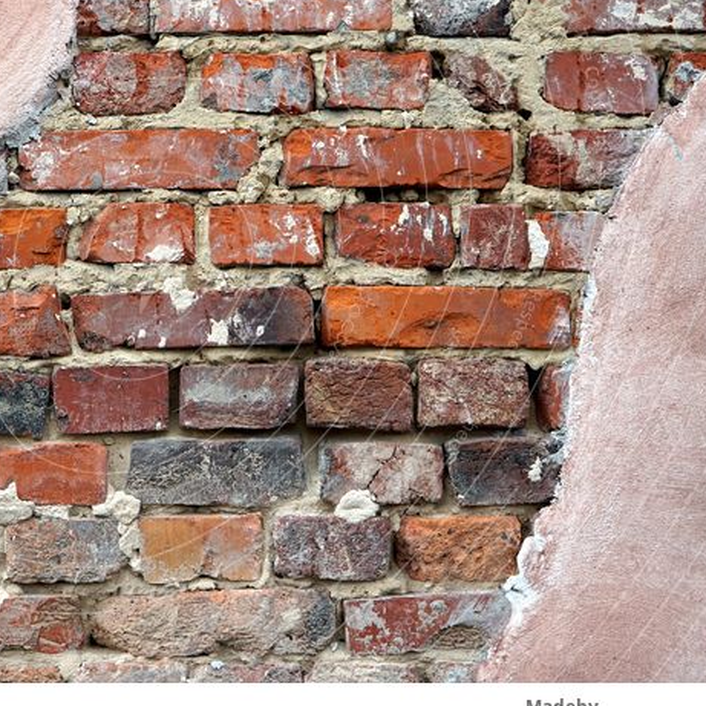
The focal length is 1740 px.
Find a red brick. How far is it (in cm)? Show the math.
Pixel: (446, 316)
Edge pixels: (320, 316), (568, 319)
Size in the image = sqrt((568 - 320)^2 + (319 - 316)^2) = 248 px
Actual size: about 24.5 cm
Depth = focal length * actual size / size in the image = 1740 * 24.5 / 248 = 171.9 cm
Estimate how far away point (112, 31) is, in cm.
171.9
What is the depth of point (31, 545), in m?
1.709
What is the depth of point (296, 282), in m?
1.712
